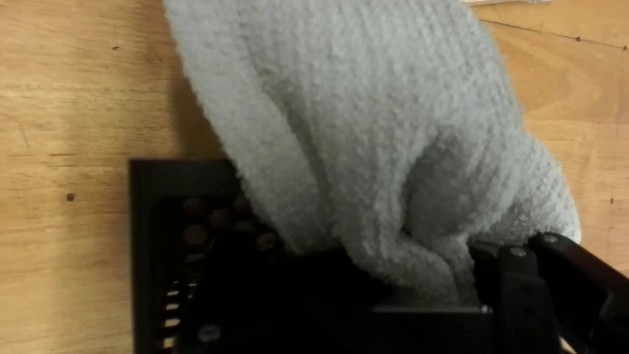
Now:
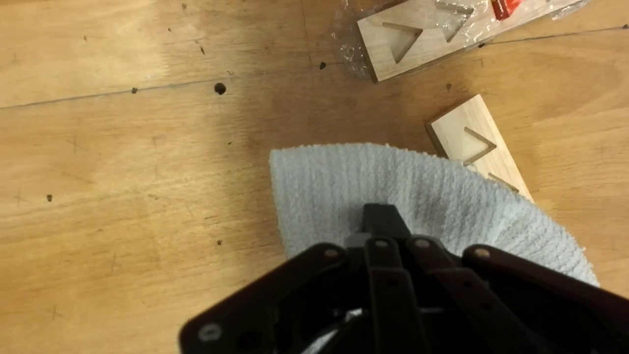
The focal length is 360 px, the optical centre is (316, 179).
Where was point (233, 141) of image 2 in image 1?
[122, 46]
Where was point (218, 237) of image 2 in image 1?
[69, 188]
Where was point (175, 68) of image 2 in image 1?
out of view
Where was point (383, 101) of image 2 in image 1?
hidden
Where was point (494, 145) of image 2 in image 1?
hidden
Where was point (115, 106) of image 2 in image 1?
out of view
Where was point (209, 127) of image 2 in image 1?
[84, 14]
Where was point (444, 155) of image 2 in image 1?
hidden
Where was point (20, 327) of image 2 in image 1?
out of view
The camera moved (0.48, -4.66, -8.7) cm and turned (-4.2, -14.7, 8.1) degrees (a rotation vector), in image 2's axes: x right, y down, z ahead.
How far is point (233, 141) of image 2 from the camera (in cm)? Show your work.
Match in image 1: (122, 46)
Lens distortion: small
Without the rotation = (122, 46) rotated by (4.2, 14.7, -8.1) degrees = (209, 51)
Parallax in y = 51 - 141 = -90 px
Pixels from centre = 51 - 179 = -128 px
Depth = (focal length * move down - pixels from centre * move ahead) / parallax = (360 * (-4.66) - (-128) * (-8.7)) / (-90) = (-1677.6 - 1113.6) / (-90) = -2791.2 / (-90) = 31.0 cm
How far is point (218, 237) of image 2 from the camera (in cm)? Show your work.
Match in image 1: (69, 188)
Lens distortion: small
Without the rotation = (69, 188) rotated by (4.2, 14.7, -8.1) degrees = (188, 186)
Parallax in y = 186 - 237 = -51 px
Pixels from centre = 186 - 179 = 7 px
Depth = (focal length * move down - pixels from centre * move ahead) / parallax = (360 * (-4.66) - 7 * (-8.7)) / (-51) = (-1677.6 - (-60.9)) / (-51) = -1616.7 / (-51) = 31.7 cm
